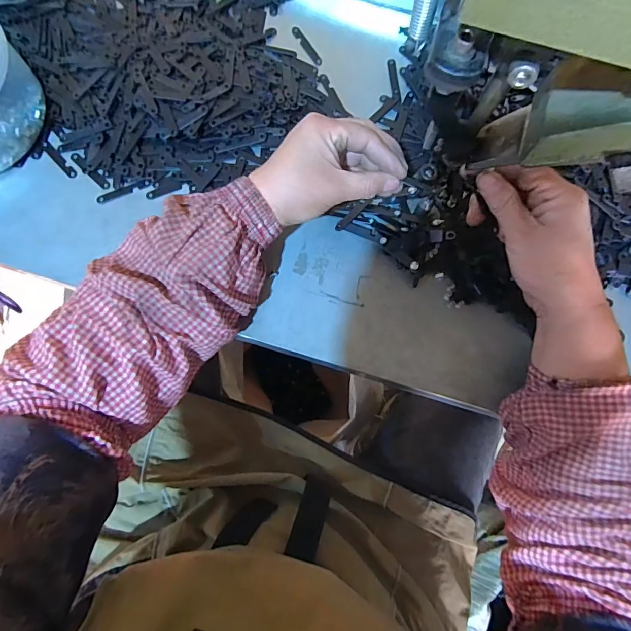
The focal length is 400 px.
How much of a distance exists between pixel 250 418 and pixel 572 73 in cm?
51.1

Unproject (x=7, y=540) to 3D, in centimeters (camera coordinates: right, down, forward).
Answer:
(-16.3, 11.9, 21.2)

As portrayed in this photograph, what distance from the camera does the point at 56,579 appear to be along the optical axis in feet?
0.736

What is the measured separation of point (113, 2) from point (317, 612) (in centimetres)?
60.0

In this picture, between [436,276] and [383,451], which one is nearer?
[436,276]

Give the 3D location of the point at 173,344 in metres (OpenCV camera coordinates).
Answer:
(-0.108, 0.022, 0.304)

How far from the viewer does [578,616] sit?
0.897 feet

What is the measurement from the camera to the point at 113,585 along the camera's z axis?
0.884 ft

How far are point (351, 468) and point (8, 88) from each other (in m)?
0.558

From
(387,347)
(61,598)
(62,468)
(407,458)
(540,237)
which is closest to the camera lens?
(61,598)

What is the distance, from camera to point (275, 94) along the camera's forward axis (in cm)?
39.6

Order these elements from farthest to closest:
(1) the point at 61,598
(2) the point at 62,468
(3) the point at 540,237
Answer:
1. (3) the point at 540,237
2. (2) the point at 62,468
3. (1) the point at 61,598

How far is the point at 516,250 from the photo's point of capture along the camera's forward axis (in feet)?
0.986

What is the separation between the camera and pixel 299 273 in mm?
373

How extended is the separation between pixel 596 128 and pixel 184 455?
1.690 ft

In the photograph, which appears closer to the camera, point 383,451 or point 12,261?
point 12,261

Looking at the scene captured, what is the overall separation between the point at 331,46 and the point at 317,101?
7.4 centimetres

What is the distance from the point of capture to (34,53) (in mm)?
405

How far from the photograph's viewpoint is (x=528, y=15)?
146 millimetres

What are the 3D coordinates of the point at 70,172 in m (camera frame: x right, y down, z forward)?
(-0.235, -0.138, 0.384)

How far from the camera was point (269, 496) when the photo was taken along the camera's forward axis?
50.0cm

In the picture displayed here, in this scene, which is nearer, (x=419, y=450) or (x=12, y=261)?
(x=12, y=261)

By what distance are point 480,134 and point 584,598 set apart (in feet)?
1.080
